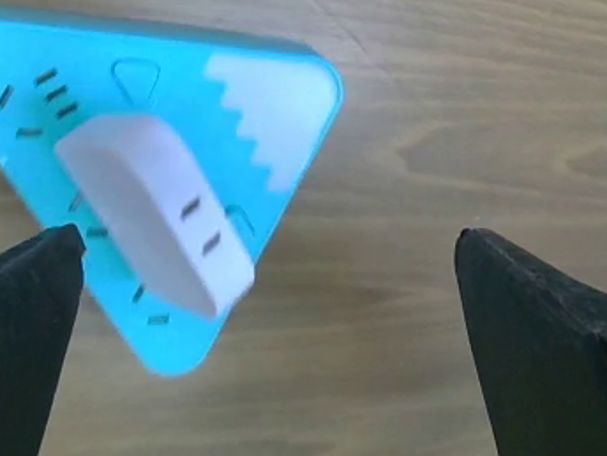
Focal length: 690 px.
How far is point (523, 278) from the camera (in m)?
0.111
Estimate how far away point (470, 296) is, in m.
0.144
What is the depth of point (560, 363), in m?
0.095
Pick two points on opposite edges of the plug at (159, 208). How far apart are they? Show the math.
True size ≈ 6.8 cm
Endpoints: (98, 117), (228, 308)
Apparent size = √((228 − 98)² + (308 − 117)²) = 231 px
